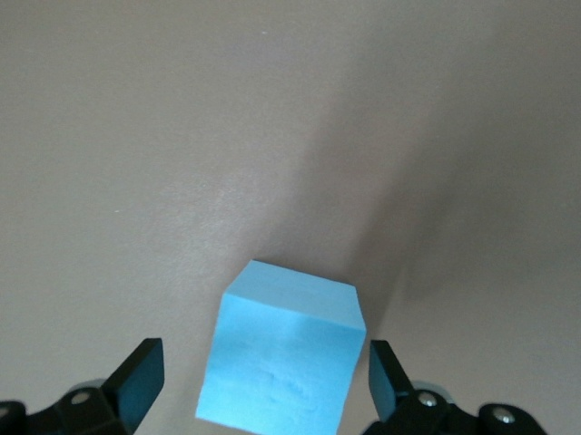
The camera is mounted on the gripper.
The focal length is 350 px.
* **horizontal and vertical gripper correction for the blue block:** 9mm right, then 15mm up.
